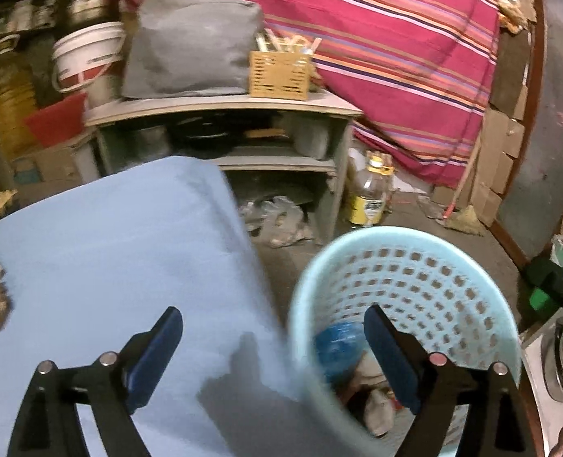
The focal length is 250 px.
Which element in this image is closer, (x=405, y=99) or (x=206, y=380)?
(x=206, y=380)

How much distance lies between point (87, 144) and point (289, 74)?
0.596 metres

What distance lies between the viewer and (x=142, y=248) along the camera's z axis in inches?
9.58

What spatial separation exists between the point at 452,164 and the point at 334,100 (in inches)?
37.73

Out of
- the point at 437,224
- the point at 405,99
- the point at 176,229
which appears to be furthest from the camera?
the point at 437,224

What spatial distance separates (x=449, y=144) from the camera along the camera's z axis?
1068 millimetres

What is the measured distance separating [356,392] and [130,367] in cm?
29.6

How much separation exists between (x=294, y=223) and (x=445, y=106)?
957 millimetres

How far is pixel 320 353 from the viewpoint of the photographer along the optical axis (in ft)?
0.912

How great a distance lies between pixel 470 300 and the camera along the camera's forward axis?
9.33 inches

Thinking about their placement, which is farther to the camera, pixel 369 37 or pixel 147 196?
pixel 369 37

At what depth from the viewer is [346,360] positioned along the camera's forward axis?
278 mm

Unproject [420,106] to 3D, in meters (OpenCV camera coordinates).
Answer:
(0.646, -0.567, 0.925)

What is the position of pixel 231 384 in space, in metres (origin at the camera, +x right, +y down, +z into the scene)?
(-0.034, 0.109, 0.148)

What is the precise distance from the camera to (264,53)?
52.3 centimetres

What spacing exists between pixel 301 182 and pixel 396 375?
99.3 cm

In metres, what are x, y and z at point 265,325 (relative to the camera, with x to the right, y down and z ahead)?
(-0.012, 0.077, 0.188)

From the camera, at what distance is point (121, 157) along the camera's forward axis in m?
0.678

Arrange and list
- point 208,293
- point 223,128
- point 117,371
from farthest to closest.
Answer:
point 223,128
point 208,293
point 117,371

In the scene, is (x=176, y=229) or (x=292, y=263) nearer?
(x=176, y=229)

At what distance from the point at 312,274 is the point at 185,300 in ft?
0.366

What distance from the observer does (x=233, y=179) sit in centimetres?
96.0

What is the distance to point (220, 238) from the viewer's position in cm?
26.3
